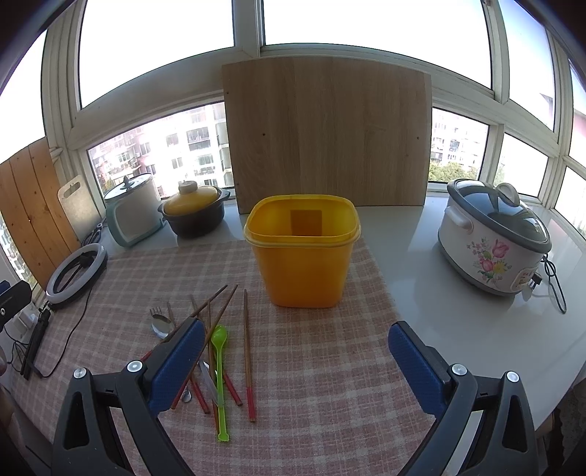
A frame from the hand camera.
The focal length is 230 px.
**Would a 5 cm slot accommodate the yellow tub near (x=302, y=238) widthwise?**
Nope

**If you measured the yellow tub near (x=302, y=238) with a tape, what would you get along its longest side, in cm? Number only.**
17.0

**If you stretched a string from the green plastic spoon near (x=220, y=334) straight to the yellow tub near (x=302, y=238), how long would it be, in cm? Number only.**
18.2

